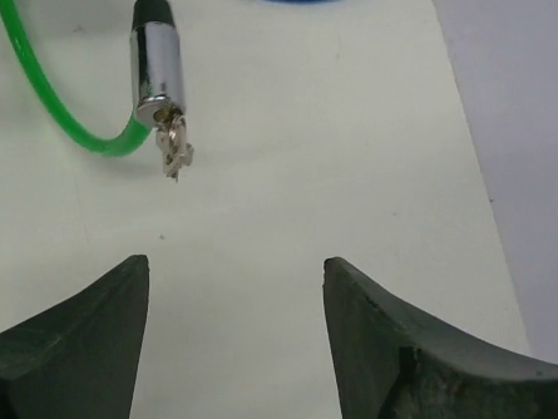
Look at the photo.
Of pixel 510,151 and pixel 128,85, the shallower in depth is pixel 128,85.
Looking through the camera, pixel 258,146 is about 43.4 cm away.
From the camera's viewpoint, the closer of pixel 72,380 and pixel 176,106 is pixel 72,380.
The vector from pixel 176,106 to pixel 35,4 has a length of 23.2 cm.
